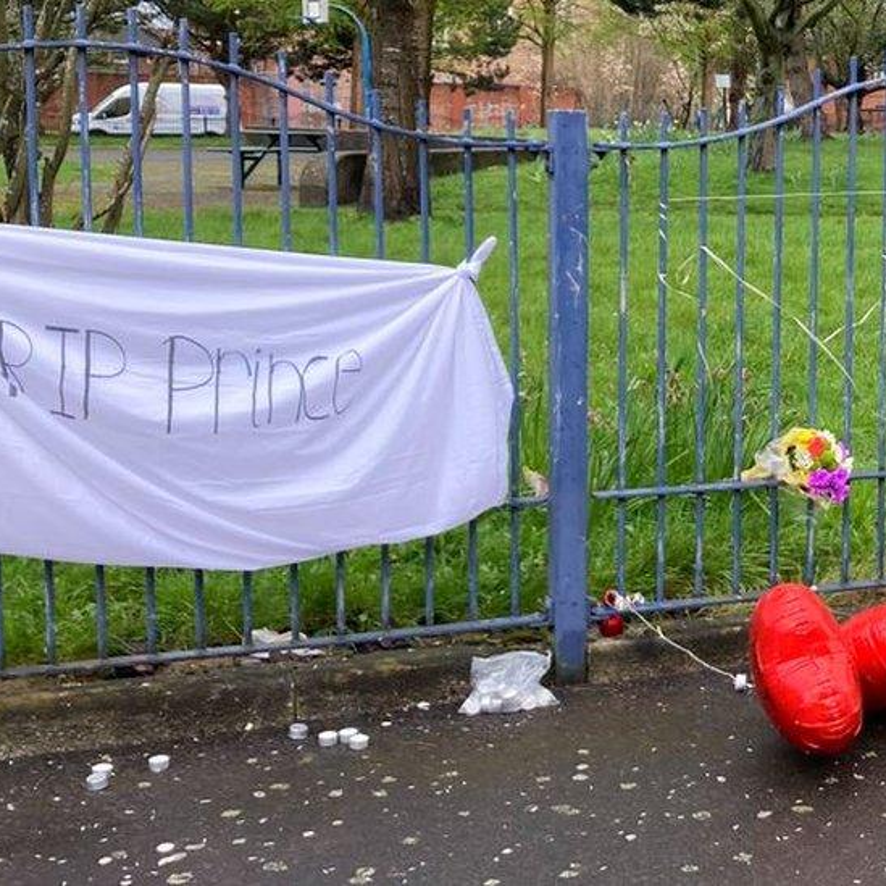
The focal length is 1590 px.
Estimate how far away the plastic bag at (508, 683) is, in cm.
489.1
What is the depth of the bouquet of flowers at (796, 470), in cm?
517.2
